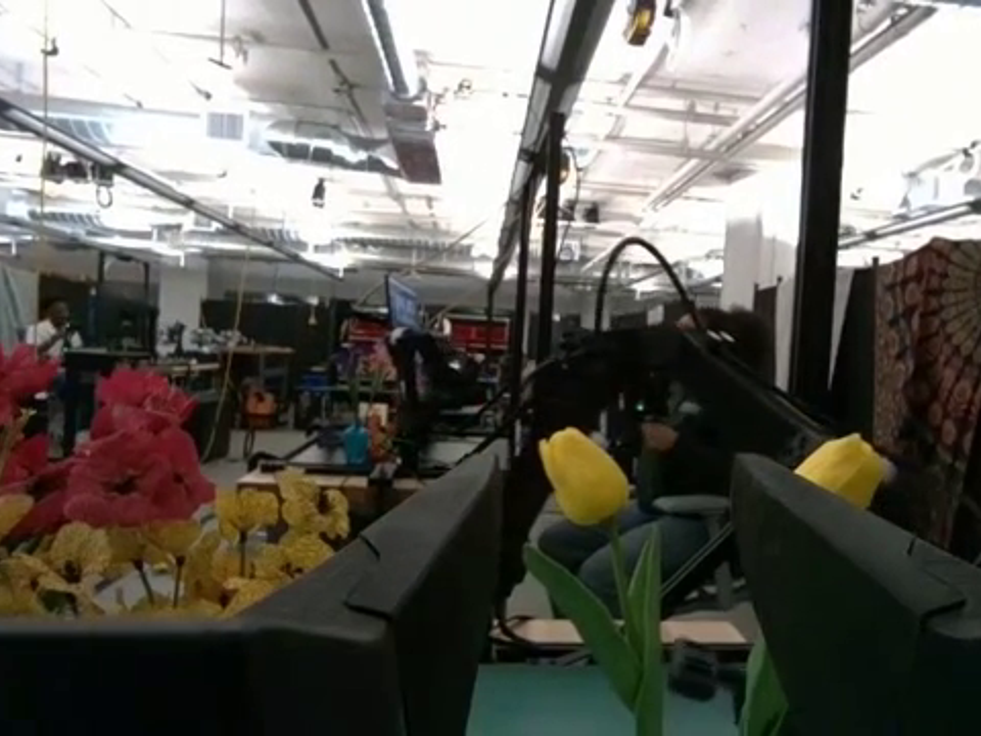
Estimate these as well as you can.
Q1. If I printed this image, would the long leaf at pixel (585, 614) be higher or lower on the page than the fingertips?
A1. Lower

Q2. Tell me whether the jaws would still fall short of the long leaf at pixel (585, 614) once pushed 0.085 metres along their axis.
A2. Yep

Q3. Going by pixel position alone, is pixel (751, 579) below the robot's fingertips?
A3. Yep

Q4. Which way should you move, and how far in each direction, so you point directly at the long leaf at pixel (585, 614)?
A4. Left 0.001 metres, then down 0.141 metres

